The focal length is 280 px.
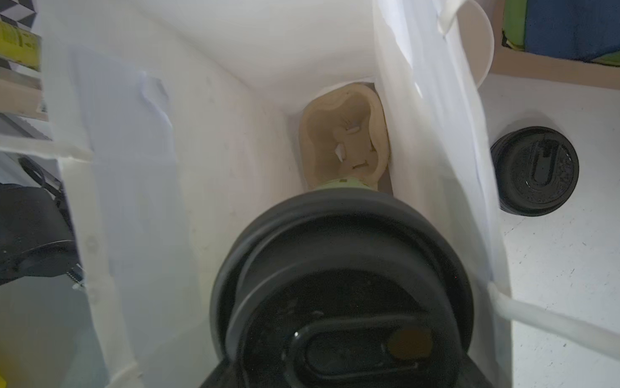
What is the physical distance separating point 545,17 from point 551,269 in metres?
0.24

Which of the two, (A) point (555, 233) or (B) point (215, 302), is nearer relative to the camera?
(B) point (215, 302)

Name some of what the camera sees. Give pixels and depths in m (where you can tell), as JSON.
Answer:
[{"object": "tan moulded-pulp cup carrier", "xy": [342, 133]}, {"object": "small green paper cup", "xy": [342, 183]}, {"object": "spare black lid", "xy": [534, 170], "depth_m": 0.279}]

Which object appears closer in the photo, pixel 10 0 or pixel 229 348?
pixel 229 348

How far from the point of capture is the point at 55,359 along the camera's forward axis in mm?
427

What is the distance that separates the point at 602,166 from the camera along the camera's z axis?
0.29 m

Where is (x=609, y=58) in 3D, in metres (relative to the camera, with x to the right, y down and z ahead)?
(0.273, -0.116, 0.245)

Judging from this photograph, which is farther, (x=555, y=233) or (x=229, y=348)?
(x=555, y=233)

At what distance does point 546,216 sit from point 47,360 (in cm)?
69.2

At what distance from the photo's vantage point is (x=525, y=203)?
0.28 m

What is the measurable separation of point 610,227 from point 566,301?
88 mm

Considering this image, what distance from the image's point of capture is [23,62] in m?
0.37

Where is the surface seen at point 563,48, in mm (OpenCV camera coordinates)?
(226, -121, 241)

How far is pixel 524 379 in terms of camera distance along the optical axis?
0.31 metres

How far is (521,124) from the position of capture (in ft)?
1.00

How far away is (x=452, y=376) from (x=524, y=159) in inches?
11.17

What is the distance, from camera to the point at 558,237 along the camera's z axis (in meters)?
0.30

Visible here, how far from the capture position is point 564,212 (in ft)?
0.98
